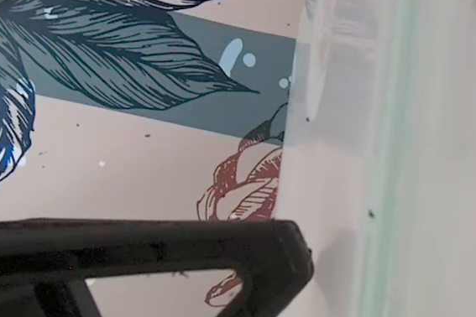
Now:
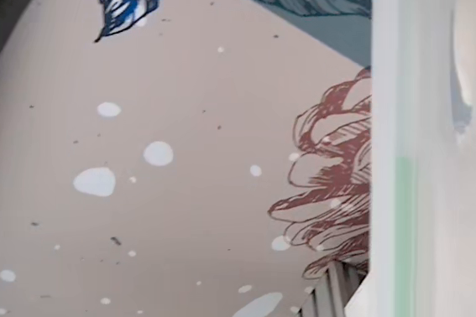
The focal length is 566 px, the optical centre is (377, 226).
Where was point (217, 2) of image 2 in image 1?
[82, 121]
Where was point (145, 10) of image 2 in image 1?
[21, 150]
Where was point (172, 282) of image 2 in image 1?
out of view
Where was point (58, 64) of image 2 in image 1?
out of view
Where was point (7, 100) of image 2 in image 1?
out of view
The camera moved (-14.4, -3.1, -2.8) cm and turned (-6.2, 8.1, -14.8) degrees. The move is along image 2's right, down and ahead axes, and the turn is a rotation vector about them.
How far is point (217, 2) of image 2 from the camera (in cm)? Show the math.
Match in image 1: (82, 121)
Lens distortion: small, but non-square pixels can throw off triangulation
Depth by eye ≈ 44.0 cm
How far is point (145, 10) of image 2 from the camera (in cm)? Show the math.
Match in image 1: (21, 150)
Lens distortion: small, but non-square pixels can throw off triangulation
Depth by eye ≈ 43.6 cm
